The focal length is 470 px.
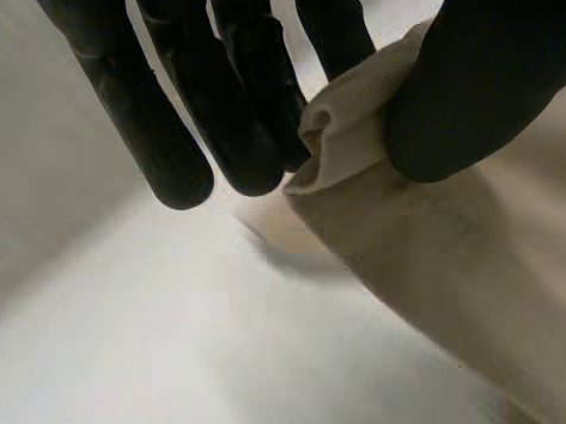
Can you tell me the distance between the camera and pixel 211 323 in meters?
0.372

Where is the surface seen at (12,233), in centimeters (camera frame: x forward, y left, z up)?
(64.6, 36.3, -2.9)

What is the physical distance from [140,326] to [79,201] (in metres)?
0.331

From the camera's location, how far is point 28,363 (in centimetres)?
47.3

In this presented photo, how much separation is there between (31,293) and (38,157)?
0.590 ft

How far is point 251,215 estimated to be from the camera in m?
0.477

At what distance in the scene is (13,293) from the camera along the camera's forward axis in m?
0.656

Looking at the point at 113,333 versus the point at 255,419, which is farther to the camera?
the point at 113,333

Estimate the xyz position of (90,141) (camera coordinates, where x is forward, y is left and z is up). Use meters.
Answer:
(0.668, 0.269, 0.100)

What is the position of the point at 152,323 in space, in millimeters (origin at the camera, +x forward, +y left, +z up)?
(413, 112, -96)

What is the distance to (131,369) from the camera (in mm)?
374

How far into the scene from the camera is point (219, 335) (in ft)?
1.163

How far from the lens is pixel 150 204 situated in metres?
0.643

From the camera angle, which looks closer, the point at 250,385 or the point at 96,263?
the point at 250,385

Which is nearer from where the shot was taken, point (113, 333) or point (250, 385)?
point (250, 385)

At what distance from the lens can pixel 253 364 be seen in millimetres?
314

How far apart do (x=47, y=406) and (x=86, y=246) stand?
0.930ft

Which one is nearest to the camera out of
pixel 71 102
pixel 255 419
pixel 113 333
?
pixel 255 419

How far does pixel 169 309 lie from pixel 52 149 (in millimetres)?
357

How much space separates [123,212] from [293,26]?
16.08 inches

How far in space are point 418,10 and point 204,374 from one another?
58.1 centimetres

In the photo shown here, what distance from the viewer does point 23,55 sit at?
23.78 inches

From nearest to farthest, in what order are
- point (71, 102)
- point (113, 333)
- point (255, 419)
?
point (255, 419)
point (113, 333)
point (71, 102)
